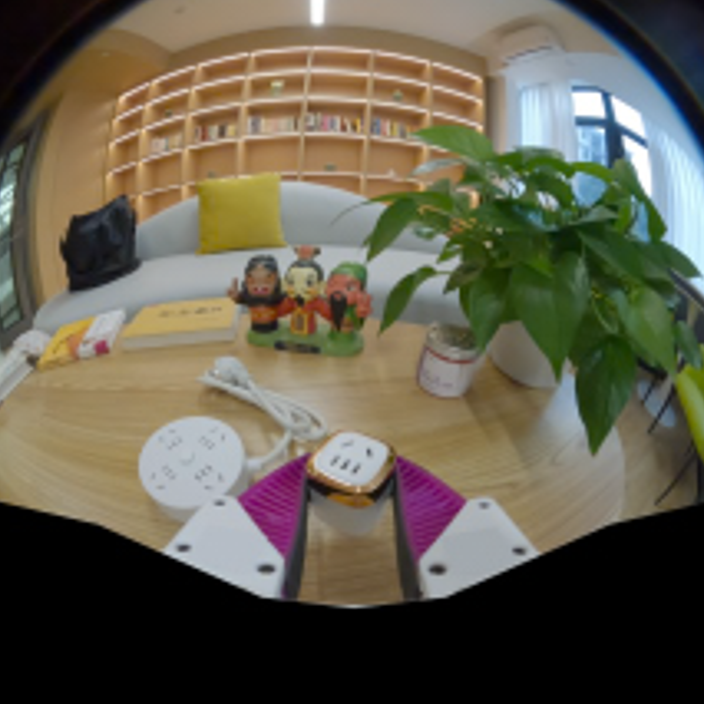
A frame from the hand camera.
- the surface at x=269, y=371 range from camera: 36.1 cm
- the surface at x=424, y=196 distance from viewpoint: 27.1 cm
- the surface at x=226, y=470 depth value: 19.5 cm
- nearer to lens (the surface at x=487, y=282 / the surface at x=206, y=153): The surface at x=487, y=282
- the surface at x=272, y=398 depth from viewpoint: 29.2 cm
